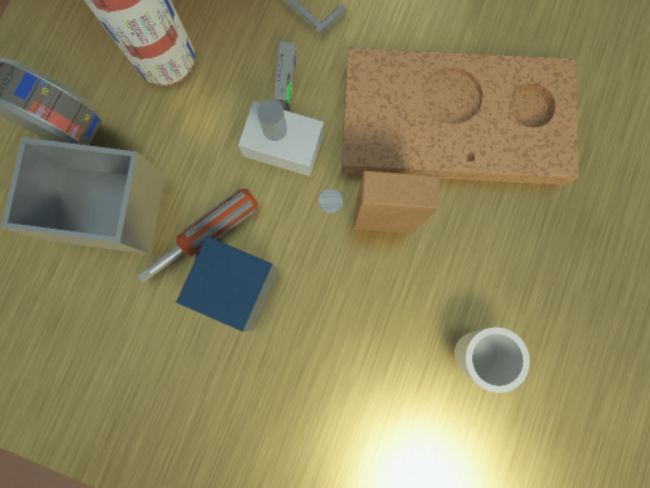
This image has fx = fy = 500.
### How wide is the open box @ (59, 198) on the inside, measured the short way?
6.0 centimetres

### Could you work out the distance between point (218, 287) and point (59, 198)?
17.2 centimetres

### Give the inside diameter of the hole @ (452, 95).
5.0 centimetres

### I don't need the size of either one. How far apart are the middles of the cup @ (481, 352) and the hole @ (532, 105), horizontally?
21.0 centimetres

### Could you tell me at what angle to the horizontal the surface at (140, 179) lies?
90°

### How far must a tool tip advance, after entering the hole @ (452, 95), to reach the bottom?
0.8 centimetres

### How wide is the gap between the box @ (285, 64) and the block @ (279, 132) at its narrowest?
1.0 centimetres

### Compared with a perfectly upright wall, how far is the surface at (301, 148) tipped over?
90°

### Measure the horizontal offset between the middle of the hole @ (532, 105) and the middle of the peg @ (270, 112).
21.4 centimetres

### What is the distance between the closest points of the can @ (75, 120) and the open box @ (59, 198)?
0.5 centimetres

